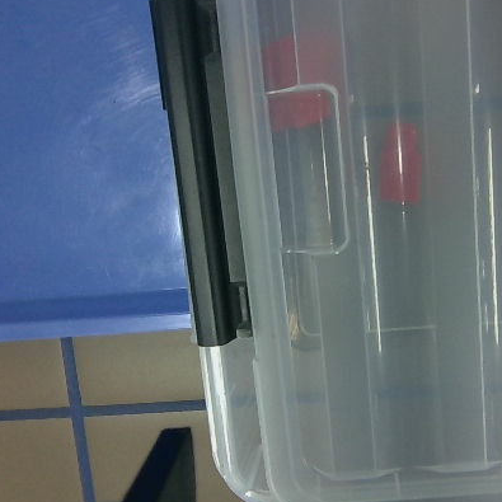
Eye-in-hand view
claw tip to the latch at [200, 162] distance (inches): 6.7
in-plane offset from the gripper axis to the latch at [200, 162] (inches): 2.9 to the left / 2.9 up
